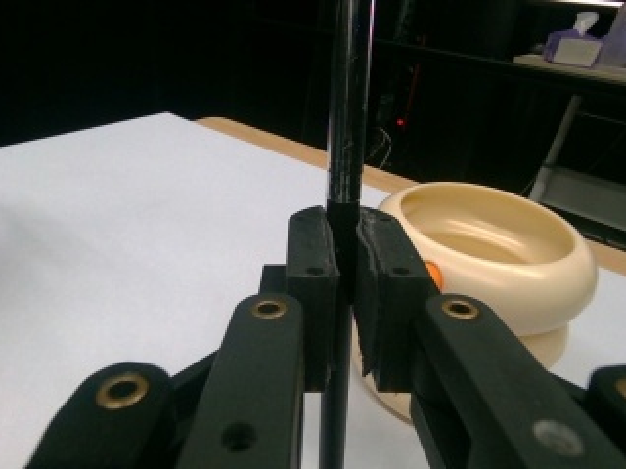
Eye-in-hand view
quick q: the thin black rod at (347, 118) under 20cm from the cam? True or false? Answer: true
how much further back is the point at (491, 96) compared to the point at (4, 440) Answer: 135.8cm
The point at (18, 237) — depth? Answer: 32.1cm
